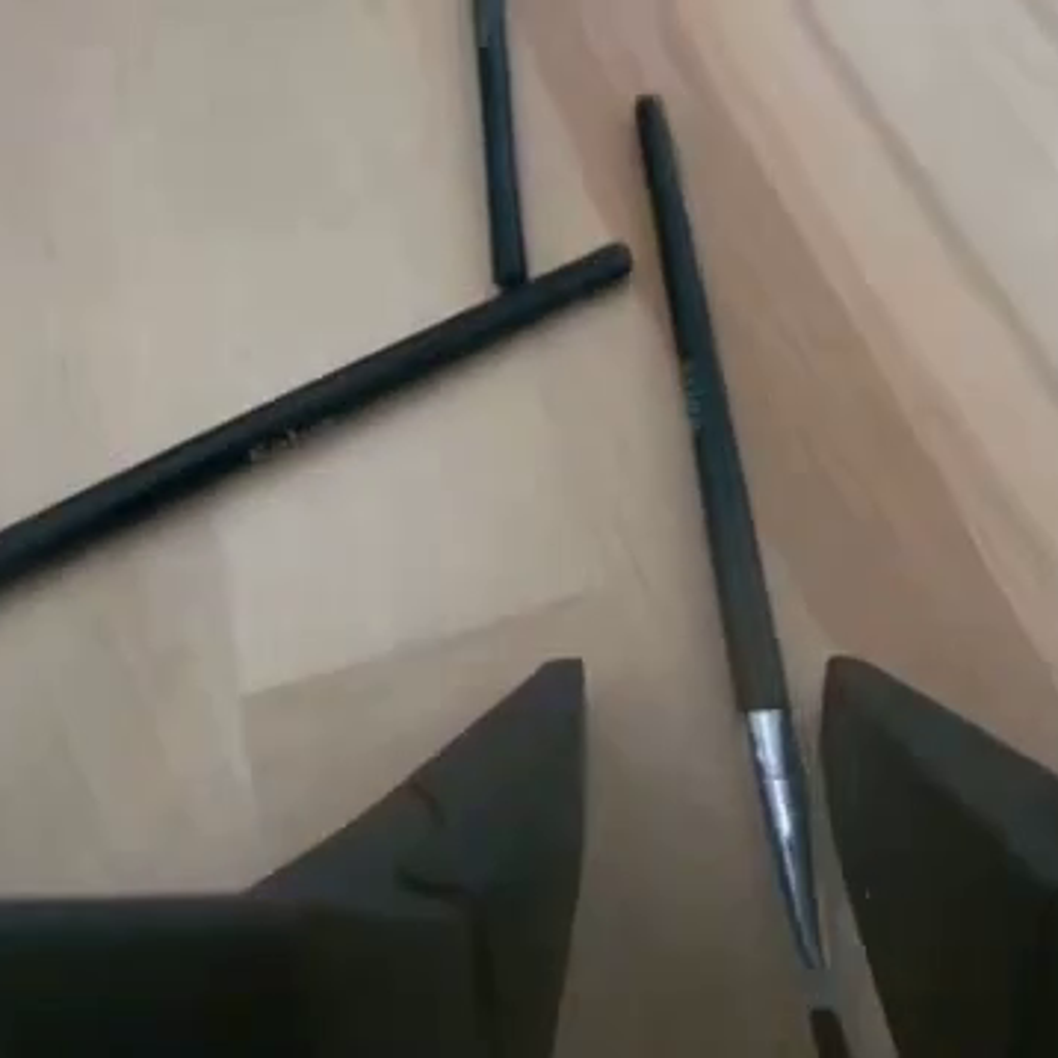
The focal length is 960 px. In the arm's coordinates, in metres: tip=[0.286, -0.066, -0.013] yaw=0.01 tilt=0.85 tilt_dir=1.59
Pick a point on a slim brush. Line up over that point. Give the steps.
Slim brush: at (716, 503)
Going straight down, the gripper lands at: (709, 717)
Offset right in the picture ≈ 0.001 m
Offset up in the picture ≈ 0.028 m
Picture right, in the arm's axes = (cos(yaw), sin(yaw)) = (cos(0.01), sin(0.01)) = (1.000, 0.010)
Picture up, in the arm's axes = (-sin(yaw), cos(yaw)) = (-0.010, 1.000)
Move = offset right * picture right + offset up * picture up = 0.001 * (1.000, 0.010) + 0.028 * (-0.010, 1.000) = (0.001, 0.028) m
Goal = tip + move = (0.286, -0.066) + (0.001, 0.028) = (0.287, -0.038) m
Length of the move = sqrt(0.001^2 + 0.028^2) = 0.028 m
Lined up to begin with (within 0.02 m)? 0.028 >= 0.02, so no
